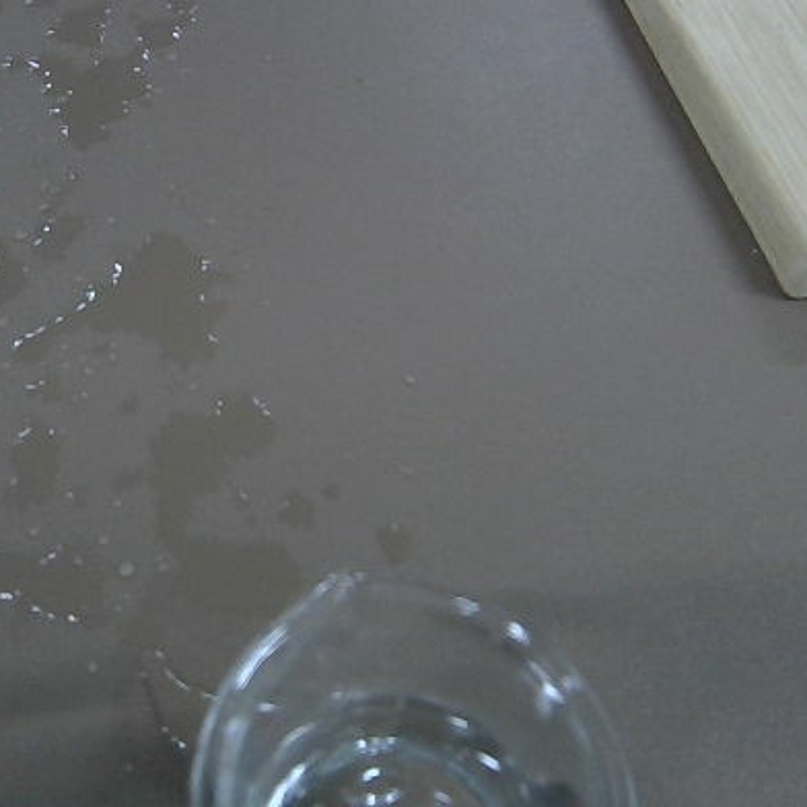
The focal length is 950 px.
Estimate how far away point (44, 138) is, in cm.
29.1
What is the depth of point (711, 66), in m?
0.291
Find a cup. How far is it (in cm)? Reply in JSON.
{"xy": [392, 692], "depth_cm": 16.3}
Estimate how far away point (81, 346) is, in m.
0.246
